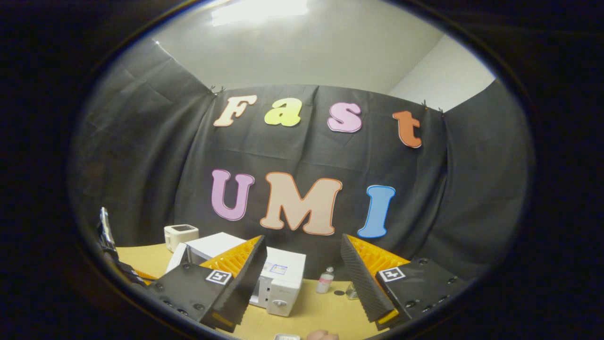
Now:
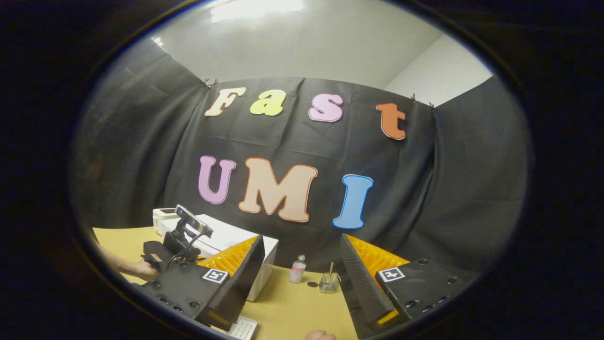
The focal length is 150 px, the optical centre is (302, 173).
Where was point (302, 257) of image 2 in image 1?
[330, 269]
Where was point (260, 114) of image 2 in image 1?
[276, 124]
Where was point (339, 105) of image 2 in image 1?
[358, 114]
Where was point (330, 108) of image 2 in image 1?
[349, 118]
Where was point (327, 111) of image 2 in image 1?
[346, 121]
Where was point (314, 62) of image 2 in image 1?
[319, 68]
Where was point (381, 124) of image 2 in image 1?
[399, 133]
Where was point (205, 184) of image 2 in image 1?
[219, 200]
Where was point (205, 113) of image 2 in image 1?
[215, 123]
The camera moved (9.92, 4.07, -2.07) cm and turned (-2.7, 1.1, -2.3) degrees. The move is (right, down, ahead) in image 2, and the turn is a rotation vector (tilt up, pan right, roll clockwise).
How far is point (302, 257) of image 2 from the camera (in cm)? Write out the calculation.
In image 1: (330, 269)
Lens distortion: too large to triangulate
Depth ≈ 57.5 cm
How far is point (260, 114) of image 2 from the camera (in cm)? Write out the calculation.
In image 1: (276, 124)
Lens distortion: too large to triangulate
Depth ≈ 79.8 cm
